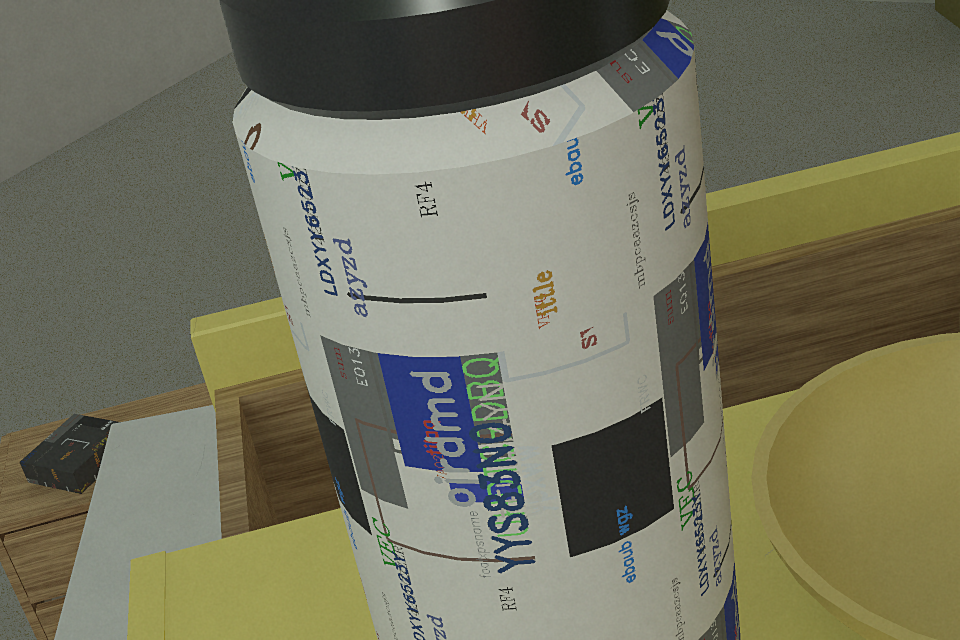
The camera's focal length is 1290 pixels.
From the camera's viewpoint, the closer of pixel (135,322) and pixel (707,452) is pixel (707,452).
A string stretched from pixel (13,349) to pixel (135,322) would measure 0.25 metres.
Judging by eye, pixel (13,349) is 2.63 metres from the camera.
The scene depth at pixel (397,387) is 0.17 metres.
Measured from the camera, pixel (503,594) is 0.19 metres away.
The 3D distance between pixel (150,73) and pixel (707,452) comes to 3.82 metres.
